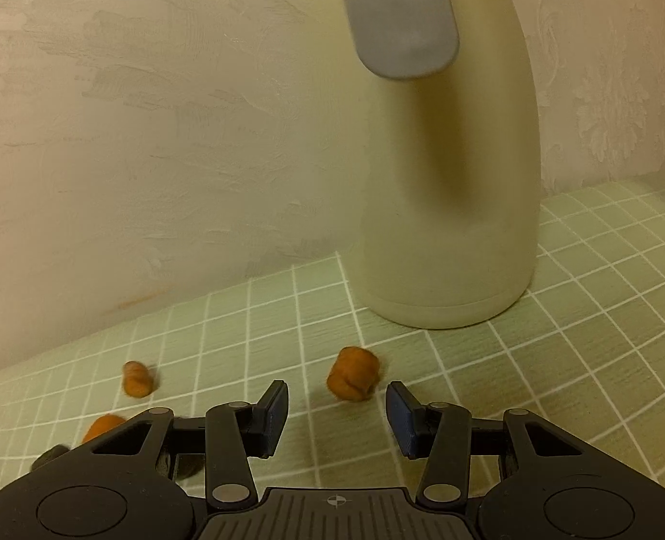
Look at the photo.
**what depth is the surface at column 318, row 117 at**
16.0 cm

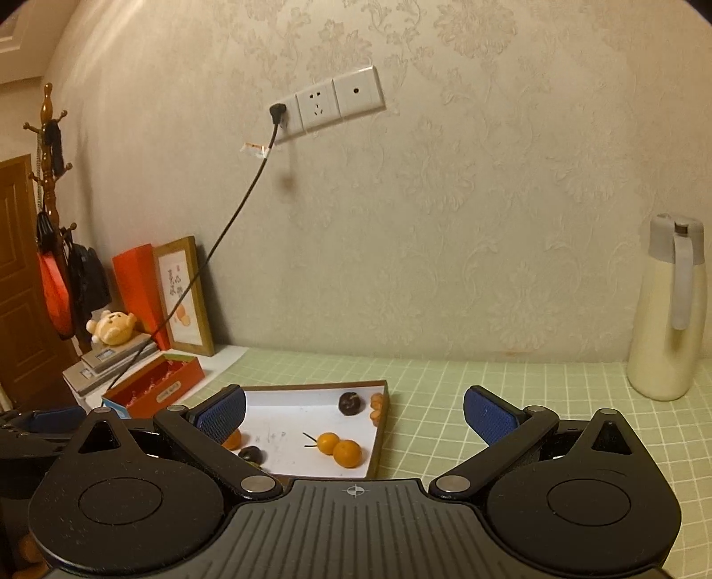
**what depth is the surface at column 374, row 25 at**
44.5 cm

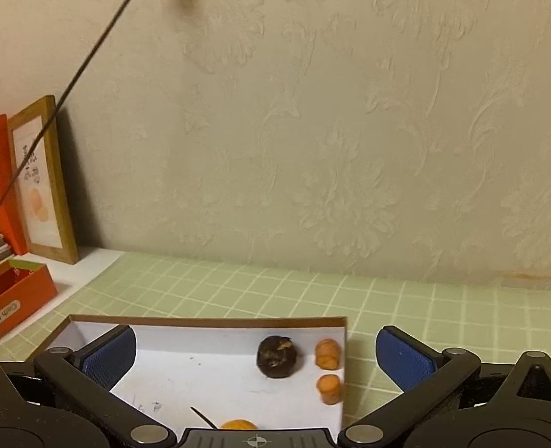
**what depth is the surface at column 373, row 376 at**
29.5 cm

